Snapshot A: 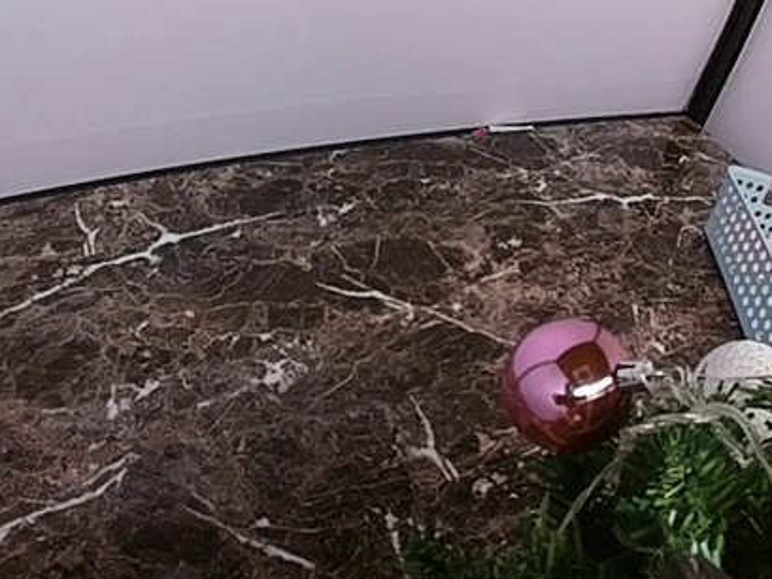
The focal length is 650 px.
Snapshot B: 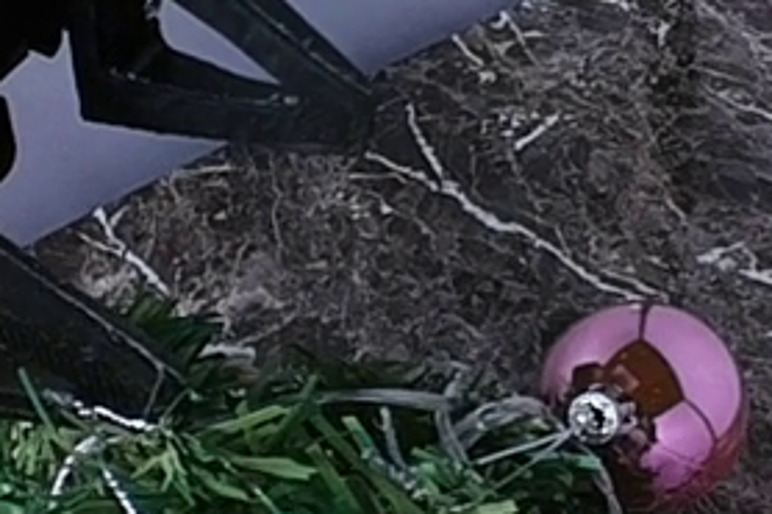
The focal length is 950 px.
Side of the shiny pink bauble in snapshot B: right.
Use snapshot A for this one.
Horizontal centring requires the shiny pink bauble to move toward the left.
